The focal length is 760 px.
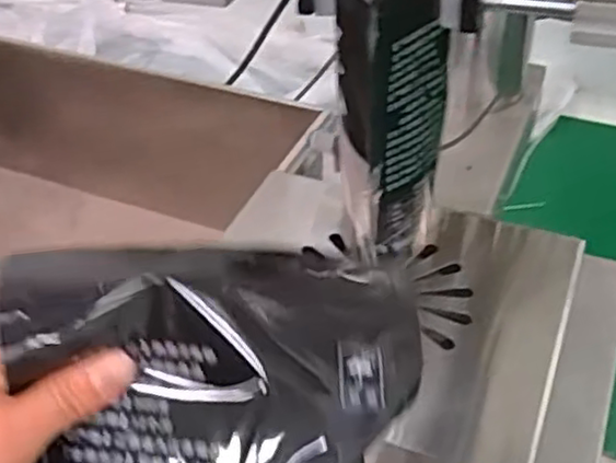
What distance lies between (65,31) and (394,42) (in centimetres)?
182.4

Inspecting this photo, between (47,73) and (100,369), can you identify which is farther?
(47,73)

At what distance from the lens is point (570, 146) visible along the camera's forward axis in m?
1.58

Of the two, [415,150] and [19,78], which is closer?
[415,150]

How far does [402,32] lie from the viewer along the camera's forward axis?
42.6cm

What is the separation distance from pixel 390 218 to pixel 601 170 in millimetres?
1113

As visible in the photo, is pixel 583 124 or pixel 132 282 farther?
pixel 583 124

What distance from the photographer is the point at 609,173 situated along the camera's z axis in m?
1.49

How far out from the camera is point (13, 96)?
1392 millimetres

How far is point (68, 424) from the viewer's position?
0.920 ft

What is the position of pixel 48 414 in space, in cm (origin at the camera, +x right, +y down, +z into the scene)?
(-9.5, 6.7, 27.7)

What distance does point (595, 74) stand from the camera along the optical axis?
66.99 inches

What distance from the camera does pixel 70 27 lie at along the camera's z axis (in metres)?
2.06

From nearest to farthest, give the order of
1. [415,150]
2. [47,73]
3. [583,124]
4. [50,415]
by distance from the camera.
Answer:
[50,415] → [415,150] → [47,73] → [583,124]

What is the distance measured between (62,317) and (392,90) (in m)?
0.25

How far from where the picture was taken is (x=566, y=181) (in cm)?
143.4

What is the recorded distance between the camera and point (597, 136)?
1.64 m

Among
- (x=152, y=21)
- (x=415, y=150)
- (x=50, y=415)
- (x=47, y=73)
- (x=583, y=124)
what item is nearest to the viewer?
(x=50, y=415)

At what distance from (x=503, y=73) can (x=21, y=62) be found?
2.869ft

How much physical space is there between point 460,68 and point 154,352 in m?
0.64

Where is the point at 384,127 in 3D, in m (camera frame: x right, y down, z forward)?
(0.047, -0.064, 0.469)

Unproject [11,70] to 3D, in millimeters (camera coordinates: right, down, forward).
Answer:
(-523, -283, 1346)

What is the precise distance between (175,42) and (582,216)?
3.926 ft
